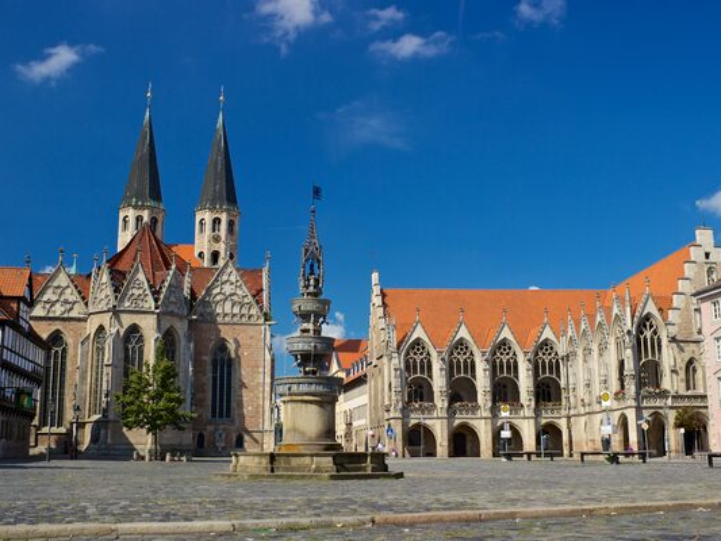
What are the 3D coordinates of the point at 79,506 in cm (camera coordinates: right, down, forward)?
(-478, 401, 1519)

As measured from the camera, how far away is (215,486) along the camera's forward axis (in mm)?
22179

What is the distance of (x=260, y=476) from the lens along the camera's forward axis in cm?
2593

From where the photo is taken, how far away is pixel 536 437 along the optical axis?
77856mm

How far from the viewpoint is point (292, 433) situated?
28.4m

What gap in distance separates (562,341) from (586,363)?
5540 mm

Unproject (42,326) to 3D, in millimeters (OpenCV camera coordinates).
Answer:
(-25763, 4551, 72451)

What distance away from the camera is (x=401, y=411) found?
248ft

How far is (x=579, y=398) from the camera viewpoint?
75377 mm

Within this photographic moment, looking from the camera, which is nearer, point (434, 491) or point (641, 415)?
point (434, 491)

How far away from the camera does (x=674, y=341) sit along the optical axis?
219 ft

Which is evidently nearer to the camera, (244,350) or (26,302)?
(26,302)

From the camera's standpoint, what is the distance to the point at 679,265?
234 feet

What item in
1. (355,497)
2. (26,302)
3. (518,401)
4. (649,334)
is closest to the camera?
(355,497)

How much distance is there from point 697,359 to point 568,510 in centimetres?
5757

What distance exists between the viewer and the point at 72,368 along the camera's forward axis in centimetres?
7153

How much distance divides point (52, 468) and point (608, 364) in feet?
148

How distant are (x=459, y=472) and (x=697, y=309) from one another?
39.3 meters

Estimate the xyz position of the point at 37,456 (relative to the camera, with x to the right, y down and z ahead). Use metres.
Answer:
(-22.49, 12.94, 62.19)

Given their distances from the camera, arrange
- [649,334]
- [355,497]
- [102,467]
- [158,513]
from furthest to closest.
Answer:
[649,334], [102,467], [355,497], [158,513]

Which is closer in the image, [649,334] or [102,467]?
[102,467]

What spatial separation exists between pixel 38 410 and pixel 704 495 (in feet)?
205

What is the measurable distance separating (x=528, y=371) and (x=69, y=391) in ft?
127
